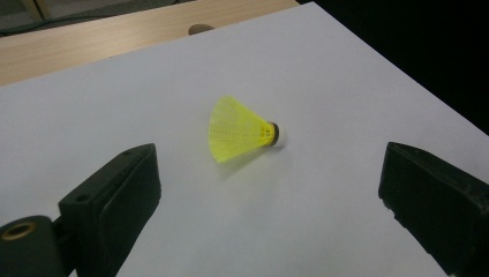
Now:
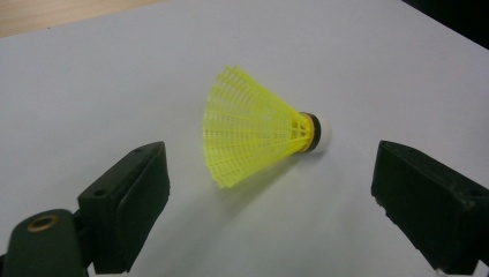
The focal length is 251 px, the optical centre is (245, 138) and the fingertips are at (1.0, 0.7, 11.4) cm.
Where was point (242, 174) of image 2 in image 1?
[231, 155]
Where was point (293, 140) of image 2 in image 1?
[262, 138]
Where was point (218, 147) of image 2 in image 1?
[217, 140]
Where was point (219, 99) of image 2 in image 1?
[220, 111]
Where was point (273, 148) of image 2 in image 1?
[250, 142]
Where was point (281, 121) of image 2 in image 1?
[255, 127]
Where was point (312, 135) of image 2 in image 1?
[273, 135]
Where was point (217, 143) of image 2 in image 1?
[217, 138]
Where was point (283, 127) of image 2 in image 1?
[256, 130]
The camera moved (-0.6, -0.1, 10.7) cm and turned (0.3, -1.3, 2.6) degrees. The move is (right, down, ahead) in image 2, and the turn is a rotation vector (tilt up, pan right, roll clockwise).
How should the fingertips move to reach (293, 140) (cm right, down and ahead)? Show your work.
In image 1: (262, 138)
Lens distortion: small
With the camera's turn undone = (262, 138) rotated by (-0.3, 1.3, -2.6) degrees = (268, 138)
Shift in x = 268 − 293 = -25 px
Pixels from centre = 268 − 245 = 23 px
Depth = (focal length × move right − pixels from centre × move ahead) / shift = (251 × (-0.6) − 23 × 10.7) / (-25) = (-150.6 − 246.1) / (-25) = -396.7 / (-25) = 15.9 cm
Right of the camera = (x − centre x) × depth / focal length = (293 − 245) × 15.9 / 251 = 3.0 cm
Down from the camera = (y − centre y) × depth / focal length = (140 − 138) × 15.9 / 251 = 0.1 cm
Offset = (right, down, depth) − fingertips = (3.0, 0.1, 15.9) − (1.0, 0.7, 11.4) = (2.0, -0.6, 4.5) cm
Would the fingertips close on that exact spot? no
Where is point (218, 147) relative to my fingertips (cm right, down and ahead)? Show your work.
In image 1: (217, 140)
Lens distortion: small
With the camera's turn undone = (217, 140) rotated by (-0.3, 1.3, -2.6) degrees = (223, 142)
Shift in x = 223 − 218 = 5 px, too small to triangulate
Depth by eye ≈ 15.8 cm
Right of the camera = (x − centre x) × depth / focal length = (218 − 245) × 15.8 / 251 = -1.7 cm
Down from the camera = (y − centre y) × depth / focal length = (147 − 138) × 15.8 / 251 = 0.6 cm
Offset = (right, down, depth) − fingertips = (-1.7, 0.6, 15.8) − (1.0, 0.7, 11.4) = (-2.7, -0.1, 4.4) cm
Would the fingertips close on that exact spot? no
